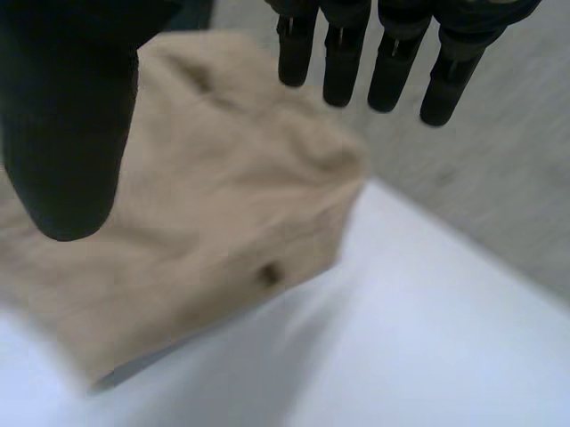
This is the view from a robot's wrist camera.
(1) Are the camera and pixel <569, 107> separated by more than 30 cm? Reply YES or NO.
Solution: YES
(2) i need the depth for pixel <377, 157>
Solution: 61.2 cm
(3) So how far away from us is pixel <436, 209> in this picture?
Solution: 58.4 cm
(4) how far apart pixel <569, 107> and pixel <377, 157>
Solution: 26.5 cm
